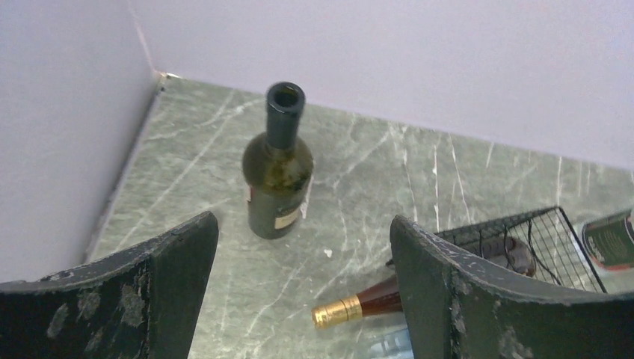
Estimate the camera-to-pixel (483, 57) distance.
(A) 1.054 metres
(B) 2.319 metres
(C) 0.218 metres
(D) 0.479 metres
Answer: D
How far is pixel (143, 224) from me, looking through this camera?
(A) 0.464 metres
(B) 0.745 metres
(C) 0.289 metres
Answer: A
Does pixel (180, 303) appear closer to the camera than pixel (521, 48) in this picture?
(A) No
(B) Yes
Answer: B
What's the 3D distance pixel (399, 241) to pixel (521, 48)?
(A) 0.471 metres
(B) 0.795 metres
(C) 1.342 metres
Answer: A
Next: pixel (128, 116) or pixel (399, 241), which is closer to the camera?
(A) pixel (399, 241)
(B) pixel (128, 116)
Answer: A
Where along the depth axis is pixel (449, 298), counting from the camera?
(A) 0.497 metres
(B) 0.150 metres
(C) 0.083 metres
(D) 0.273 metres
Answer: C
